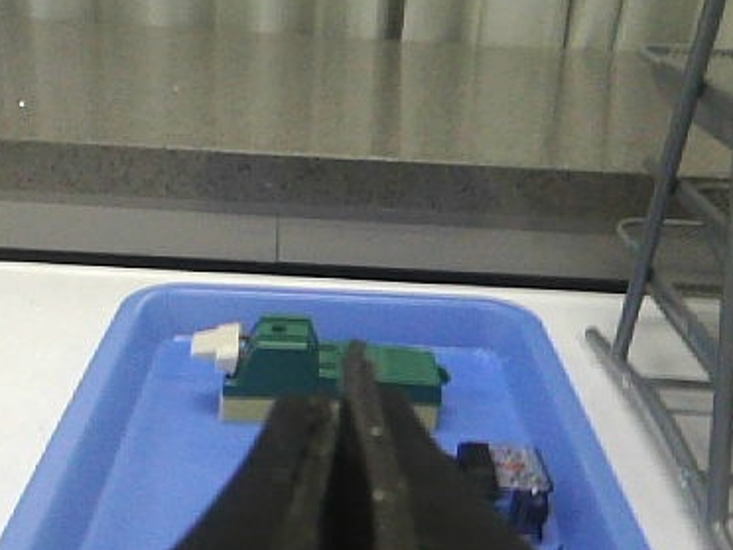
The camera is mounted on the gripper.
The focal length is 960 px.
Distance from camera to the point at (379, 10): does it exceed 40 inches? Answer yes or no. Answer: yes
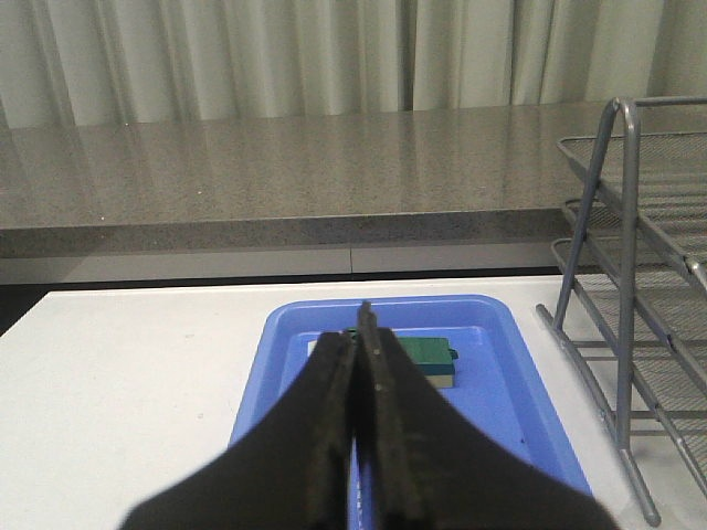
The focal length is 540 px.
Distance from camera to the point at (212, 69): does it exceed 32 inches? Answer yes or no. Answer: yes
